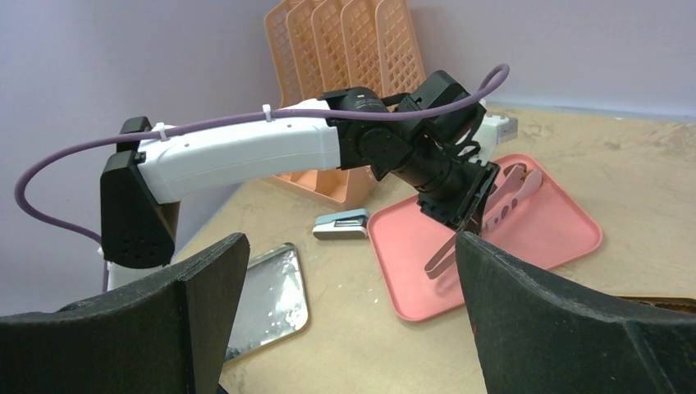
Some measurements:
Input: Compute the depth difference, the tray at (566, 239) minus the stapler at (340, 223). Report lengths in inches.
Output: Approx. -5.6 inches.
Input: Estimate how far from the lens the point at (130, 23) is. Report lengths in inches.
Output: Approx. 26.1 inches.
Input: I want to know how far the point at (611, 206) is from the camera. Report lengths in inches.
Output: Approx. 19.9 inches.
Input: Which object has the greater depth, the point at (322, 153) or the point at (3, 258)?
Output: The point at (3, 258).
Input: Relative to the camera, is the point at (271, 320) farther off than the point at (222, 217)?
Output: No.
